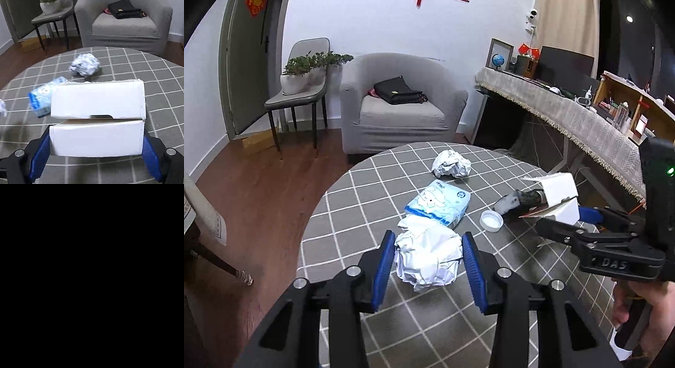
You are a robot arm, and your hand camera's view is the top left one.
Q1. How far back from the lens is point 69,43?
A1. 1560 millimeters

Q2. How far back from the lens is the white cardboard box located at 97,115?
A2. 101 millimeters

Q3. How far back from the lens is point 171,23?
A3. 1221 millimeters

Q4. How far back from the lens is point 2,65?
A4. 1512 millimeters

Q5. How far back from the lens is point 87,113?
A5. 102 millimeters

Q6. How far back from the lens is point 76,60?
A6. 252 millimeters

